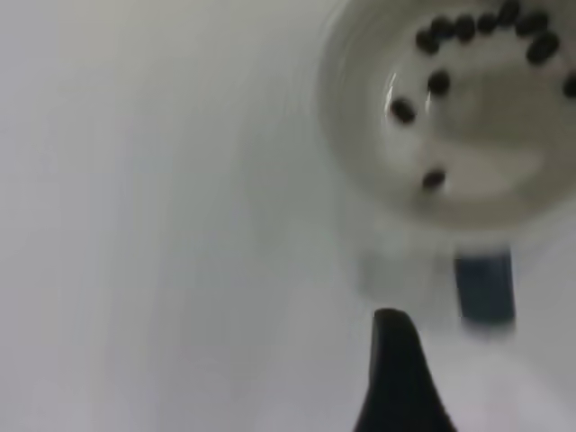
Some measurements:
estimated depth of pixel x=134, y=34	12 inches
distant one of pixel x=40, y=418, pixel x=395, y=231	Pixel x=40, y=418
how much farther pixel x=184, y=123 is than pixel x=393, y=69	2 inches
further back: pixel x=364, y=111 or pixel x=240, y=307	Pixel x=240, y=307
